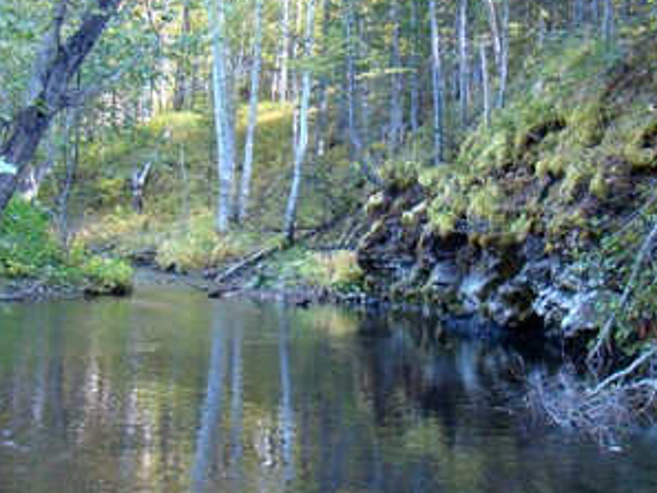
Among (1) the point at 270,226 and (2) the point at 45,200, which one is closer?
(1) the point at 270,226

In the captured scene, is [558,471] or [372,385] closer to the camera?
[558,471]

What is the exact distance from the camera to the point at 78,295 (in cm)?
2451

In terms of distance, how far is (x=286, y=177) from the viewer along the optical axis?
3919cm

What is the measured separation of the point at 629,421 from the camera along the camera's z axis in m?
11.1

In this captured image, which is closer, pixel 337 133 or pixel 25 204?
pixel 25 204

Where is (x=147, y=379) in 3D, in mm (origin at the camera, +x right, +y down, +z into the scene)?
(-2544, 1867, 13200)

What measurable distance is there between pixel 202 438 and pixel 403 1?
23475mm

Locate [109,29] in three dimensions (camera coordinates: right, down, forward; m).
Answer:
(-1.98, -1.96, 8.66)

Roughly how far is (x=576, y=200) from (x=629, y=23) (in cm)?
507

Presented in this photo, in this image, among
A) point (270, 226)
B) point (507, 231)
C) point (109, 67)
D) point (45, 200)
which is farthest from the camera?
point (45, 200)

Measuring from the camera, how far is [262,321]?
20.5 metres

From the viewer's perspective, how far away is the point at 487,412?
11739 millimetres

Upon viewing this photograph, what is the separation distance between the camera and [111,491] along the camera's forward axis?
801cm

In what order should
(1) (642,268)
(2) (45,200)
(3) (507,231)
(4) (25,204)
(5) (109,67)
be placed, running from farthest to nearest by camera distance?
1. (2) (45,200)
2. (4) (25,204)
3. (3) (507,231)
4. (1) (642,268)
5. (5) (109,67)

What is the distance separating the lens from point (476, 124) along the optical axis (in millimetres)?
24817

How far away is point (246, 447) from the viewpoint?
32.1 feet

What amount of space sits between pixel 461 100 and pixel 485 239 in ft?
30.6

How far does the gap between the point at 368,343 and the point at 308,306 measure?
7.45 m

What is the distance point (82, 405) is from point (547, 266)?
29.8 ft

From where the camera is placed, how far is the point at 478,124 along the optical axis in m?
23.9

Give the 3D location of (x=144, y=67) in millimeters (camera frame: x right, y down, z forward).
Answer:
(-1659, -1616, 8633)

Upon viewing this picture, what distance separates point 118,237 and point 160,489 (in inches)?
1273
